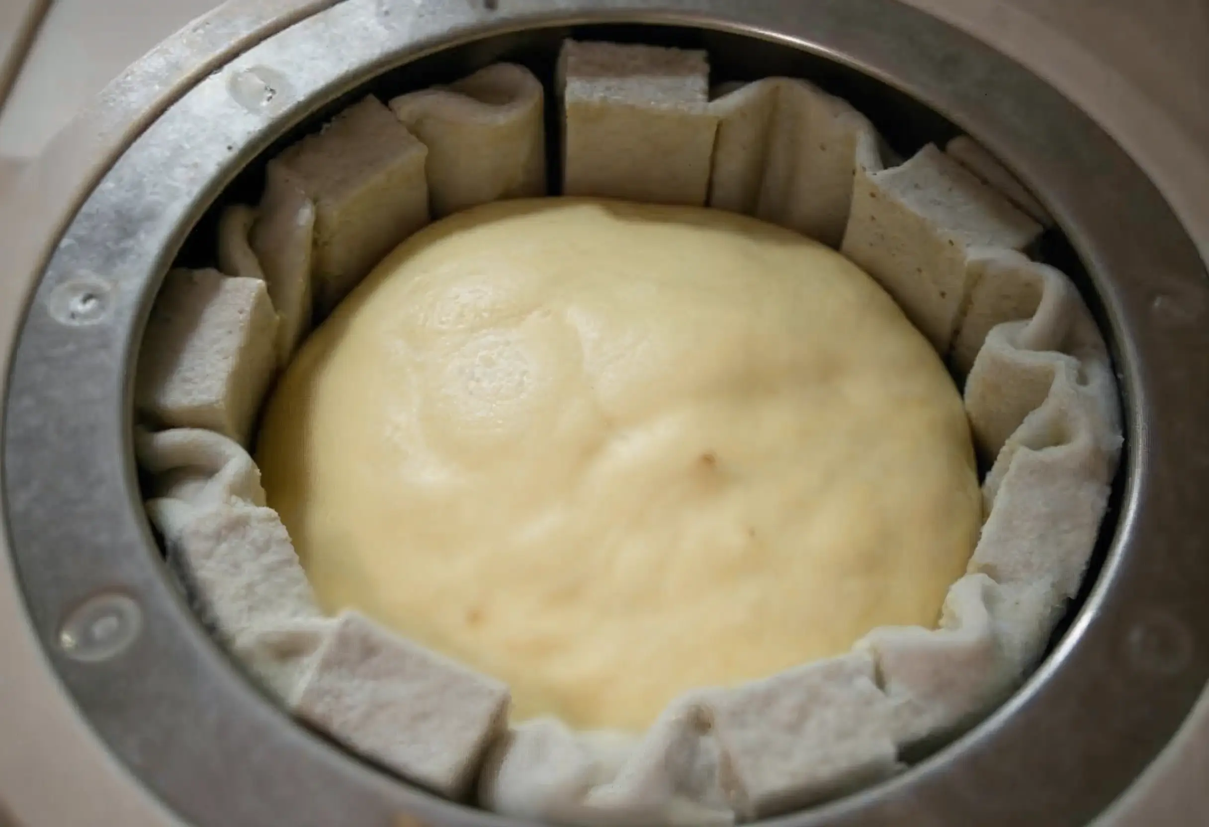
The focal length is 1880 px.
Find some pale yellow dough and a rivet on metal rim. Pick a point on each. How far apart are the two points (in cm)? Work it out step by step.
Pale yellow dough: at (622, 454), depth ~ 38.4 cm
Rivet on metal rim: at (101, 627), depth ~ 33.2 cm
Offset in the image plane ~ 9.7 cm
Depth offset = 38.4 - 33.2 = 5.2 cm
Straight-line distance = sqrt(offset in the image plane**2 + depth offset**2) = sqrt(9.7**2 + 5.2**2) = 11.0 cm
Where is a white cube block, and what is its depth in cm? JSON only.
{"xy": [401, 704], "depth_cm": 32.7}
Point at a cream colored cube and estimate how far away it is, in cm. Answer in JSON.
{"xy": [359, 194], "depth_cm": 40.8}
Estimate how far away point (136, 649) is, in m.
0.330
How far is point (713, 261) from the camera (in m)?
0.420
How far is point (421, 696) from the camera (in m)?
0.328
